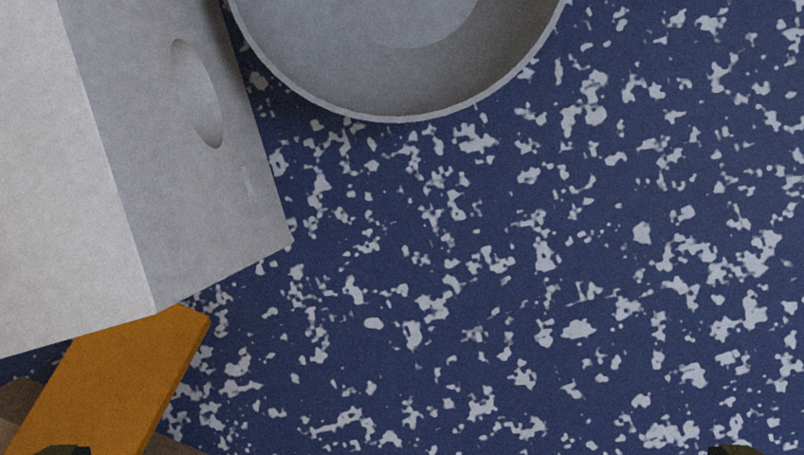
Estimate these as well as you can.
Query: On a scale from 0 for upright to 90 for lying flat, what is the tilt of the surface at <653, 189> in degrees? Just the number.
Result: 90
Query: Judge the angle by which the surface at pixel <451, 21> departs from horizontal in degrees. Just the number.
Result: 0
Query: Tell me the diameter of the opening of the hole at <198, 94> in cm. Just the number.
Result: 3.6
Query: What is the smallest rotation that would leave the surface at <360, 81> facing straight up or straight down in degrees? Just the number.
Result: 50
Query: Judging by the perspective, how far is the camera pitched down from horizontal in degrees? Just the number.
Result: 82
